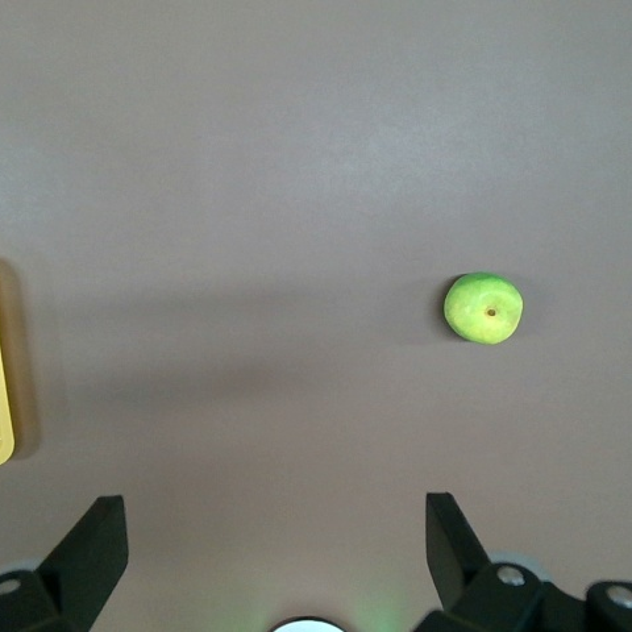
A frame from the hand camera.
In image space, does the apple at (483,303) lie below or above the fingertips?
Above
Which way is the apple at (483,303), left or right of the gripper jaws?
Right
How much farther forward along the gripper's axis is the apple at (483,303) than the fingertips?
15.2 in
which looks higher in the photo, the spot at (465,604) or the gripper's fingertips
The gripper's fingertips
